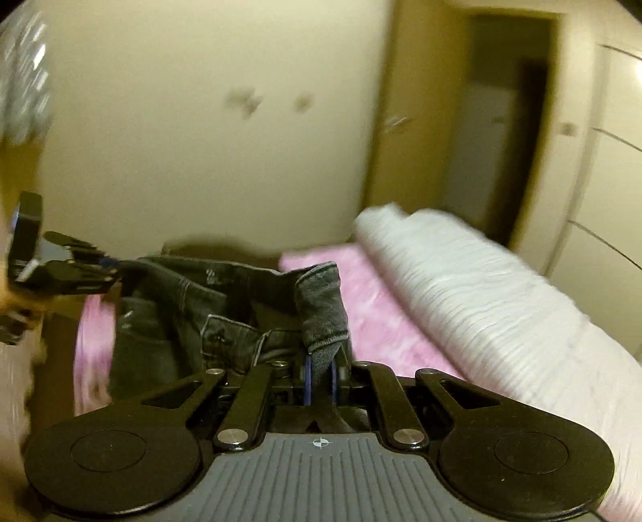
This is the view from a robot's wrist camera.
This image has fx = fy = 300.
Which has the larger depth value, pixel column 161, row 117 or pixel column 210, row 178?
Pixel column 210, row 178

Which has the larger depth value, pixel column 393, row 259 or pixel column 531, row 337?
Pixel column 393, row 259

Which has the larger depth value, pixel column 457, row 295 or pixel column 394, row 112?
Pixel column 394, row 112

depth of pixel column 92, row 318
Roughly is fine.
615 mm

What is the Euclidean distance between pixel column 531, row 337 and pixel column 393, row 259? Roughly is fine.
479 mm

